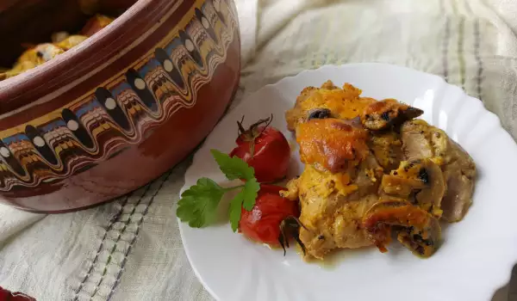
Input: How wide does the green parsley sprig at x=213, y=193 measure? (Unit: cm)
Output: 4.7 cm.
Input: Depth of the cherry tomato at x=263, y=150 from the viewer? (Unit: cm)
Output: 43.6 cm.
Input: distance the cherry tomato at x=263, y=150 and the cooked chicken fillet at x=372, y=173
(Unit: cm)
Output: 7.1 cm.
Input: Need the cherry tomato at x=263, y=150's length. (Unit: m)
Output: 0.042 m.
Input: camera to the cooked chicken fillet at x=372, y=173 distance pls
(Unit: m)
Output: 0.398 m.
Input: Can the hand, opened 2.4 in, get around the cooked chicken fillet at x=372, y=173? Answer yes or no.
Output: No.
